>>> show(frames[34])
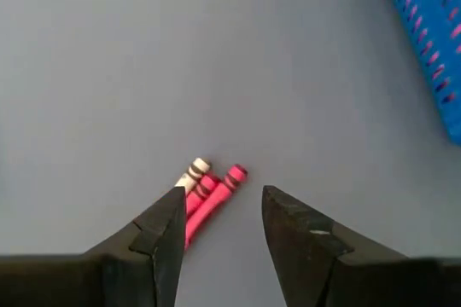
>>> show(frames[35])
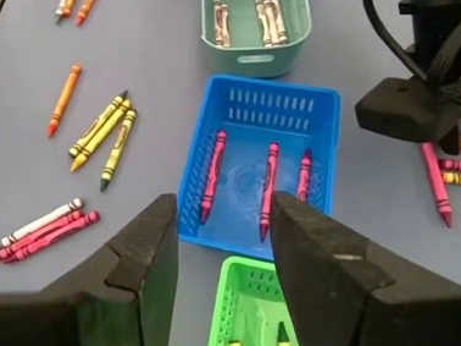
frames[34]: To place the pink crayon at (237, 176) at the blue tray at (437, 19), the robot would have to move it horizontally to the right in the image.
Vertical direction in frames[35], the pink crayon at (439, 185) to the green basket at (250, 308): down.
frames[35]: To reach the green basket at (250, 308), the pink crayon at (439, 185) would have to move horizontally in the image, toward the left.
